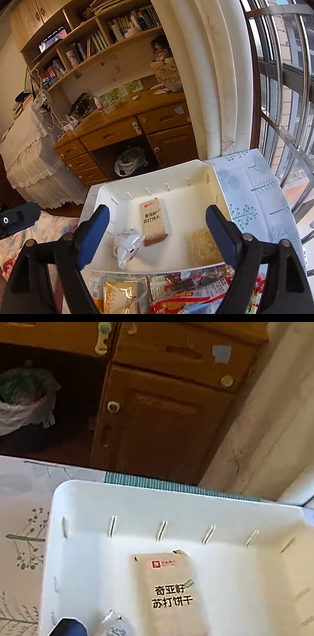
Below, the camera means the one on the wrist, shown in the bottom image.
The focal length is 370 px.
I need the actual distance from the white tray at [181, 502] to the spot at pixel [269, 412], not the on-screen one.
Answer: 42.1 cm.
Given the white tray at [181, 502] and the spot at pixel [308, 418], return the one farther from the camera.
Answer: The spot at pixel [308, 418].
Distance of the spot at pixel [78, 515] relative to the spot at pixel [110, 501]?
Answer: 4.2 cm.
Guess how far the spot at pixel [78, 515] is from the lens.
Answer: 39.7 cm.
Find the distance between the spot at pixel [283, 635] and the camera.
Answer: 39.0 cm.
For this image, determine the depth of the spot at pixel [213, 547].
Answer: 45.2 cm.
